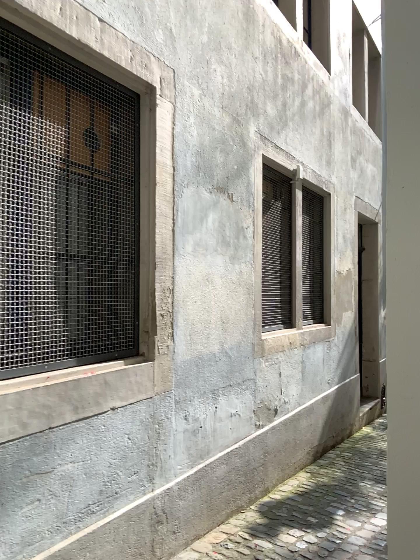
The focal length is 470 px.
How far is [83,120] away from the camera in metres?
2.10

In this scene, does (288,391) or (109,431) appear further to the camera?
(288,391)

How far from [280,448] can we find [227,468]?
0.81 meters

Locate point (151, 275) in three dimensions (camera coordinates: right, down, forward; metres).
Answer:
(-0.28, -0.01, 2.19)

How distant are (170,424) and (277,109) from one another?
7.96 feet

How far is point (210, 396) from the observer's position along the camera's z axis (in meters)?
2.62

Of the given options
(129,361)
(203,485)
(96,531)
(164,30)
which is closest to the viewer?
(96,531)

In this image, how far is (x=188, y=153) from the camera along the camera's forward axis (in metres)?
2.44

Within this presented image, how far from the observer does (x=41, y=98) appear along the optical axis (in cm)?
190

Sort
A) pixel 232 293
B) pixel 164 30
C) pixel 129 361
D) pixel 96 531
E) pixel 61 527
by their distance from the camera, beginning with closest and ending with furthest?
1. pixel 61 527
2. pixel 96 531
3. pixel 129 361
4. pixel 164 30
5. pixel 232 293

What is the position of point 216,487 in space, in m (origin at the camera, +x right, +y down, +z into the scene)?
(0.03, 1.18, 2.63)

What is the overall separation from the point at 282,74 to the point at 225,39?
930 mm

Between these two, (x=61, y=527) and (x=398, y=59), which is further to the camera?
(x=61, y=527)

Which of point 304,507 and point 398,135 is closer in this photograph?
point 398,135

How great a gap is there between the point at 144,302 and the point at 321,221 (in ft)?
9.37

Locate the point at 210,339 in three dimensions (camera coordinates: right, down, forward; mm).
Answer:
(-5, 340, 2619)

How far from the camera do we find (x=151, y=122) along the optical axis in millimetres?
2211

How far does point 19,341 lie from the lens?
1710 millimetres

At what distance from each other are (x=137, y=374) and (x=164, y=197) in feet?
2.76

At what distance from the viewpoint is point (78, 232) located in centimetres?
191

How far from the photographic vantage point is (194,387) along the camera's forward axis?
2.48 meters

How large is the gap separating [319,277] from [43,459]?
11.1 ft

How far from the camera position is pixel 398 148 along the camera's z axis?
1.24 meters
